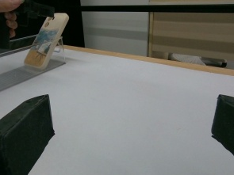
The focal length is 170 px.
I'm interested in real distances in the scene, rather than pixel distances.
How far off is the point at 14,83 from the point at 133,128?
0.29 metres

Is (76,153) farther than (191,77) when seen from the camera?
No

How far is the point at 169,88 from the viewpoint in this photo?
0.33 metres

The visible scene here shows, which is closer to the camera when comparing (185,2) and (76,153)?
(76,153)

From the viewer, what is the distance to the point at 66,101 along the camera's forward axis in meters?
0.31

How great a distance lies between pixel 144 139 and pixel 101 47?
1659 mm

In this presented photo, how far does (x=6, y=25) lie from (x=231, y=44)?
137.9cm

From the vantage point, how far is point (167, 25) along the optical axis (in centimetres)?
140.9

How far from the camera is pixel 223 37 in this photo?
124.4cm

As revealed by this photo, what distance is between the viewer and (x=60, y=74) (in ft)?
1.37

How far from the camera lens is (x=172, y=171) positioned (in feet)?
0.58

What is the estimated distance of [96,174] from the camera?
0.18 meters

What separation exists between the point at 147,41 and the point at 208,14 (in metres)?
0.49

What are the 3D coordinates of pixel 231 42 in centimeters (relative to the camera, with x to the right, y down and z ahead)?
(82.0, -32.2, 122.8)

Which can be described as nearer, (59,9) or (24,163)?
(24,163)

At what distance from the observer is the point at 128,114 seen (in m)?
0.27

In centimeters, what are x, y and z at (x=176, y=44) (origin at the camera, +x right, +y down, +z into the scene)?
(49.6, -35.7, 144.2)

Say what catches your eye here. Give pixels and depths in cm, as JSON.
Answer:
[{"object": "case", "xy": [47, 40], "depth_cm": 44.3}]
